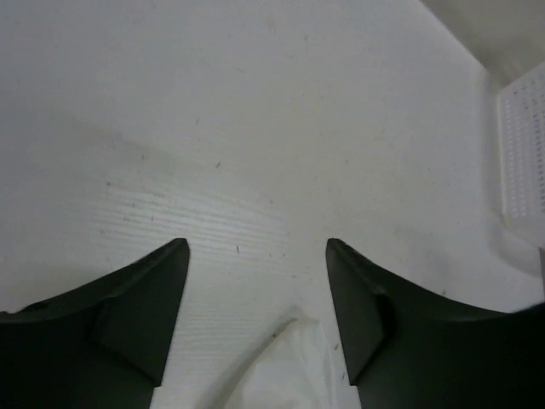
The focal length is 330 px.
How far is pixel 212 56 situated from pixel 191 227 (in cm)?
13.6

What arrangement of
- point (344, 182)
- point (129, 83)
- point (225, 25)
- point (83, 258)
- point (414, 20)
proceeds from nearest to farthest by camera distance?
point (83, 258) → point (129, 83) → point (225, 25) → point (344, 182) → point (414, 20)

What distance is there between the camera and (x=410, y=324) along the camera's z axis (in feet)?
0.203

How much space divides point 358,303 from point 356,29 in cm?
37.9

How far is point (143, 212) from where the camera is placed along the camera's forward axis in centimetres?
21.2

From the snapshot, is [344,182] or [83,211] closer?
[83,211]

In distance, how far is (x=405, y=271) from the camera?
370 mm

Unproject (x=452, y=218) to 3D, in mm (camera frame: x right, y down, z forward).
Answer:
(256, 13, 452)

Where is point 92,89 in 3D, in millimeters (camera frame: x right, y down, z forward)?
(-108, -75, 204)

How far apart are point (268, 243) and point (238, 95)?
0.122 metres

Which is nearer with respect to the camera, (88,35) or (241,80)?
(88,35)

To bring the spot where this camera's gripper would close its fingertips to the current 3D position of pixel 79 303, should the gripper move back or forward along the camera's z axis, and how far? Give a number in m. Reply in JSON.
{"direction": "back", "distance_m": 0.072}

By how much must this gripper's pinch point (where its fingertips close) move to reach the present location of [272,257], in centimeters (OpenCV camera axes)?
(0.9, 2.2, 11.6)

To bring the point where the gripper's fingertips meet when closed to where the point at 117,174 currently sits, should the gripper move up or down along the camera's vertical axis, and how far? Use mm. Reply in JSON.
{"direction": "up", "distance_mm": 38}

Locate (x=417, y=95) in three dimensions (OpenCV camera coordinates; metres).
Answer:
(0.205, -0.154, 0.445)

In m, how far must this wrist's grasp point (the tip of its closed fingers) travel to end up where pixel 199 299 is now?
0.097

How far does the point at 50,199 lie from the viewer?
183 mm

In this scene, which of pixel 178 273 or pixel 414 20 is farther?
pixel 414 20

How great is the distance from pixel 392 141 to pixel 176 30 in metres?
0.268

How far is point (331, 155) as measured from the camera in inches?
12.81

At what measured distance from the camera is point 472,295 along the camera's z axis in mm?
455

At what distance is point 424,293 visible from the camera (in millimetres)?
84

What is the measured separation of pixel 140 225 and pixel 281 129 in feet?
0.483

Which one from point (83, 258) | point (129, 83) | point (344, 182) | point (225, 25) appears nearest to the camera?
point (83, 258)

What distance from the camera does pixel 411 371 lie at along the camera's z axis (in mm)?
63

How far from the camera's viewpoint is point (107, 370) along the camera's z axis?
0.076m

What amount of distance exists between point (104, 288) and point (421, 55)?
0.521 m
